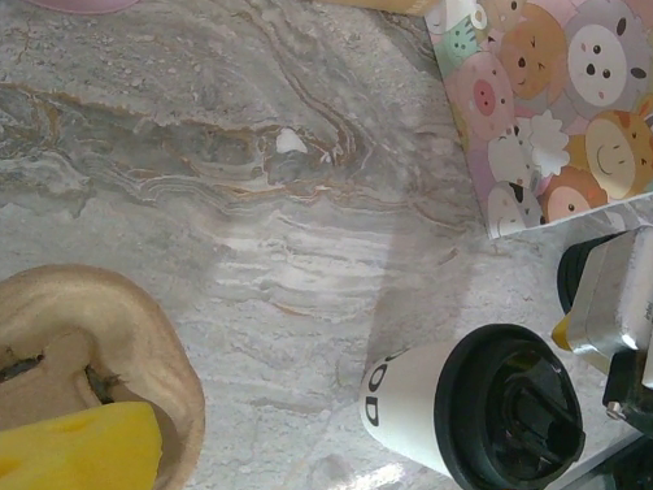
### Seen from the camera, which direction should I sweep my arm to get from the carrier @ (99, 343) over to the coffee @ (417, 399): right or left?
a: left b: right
b: right

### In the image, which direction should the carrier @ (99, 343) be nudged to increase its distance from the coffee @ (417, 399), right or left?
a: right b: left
b: left

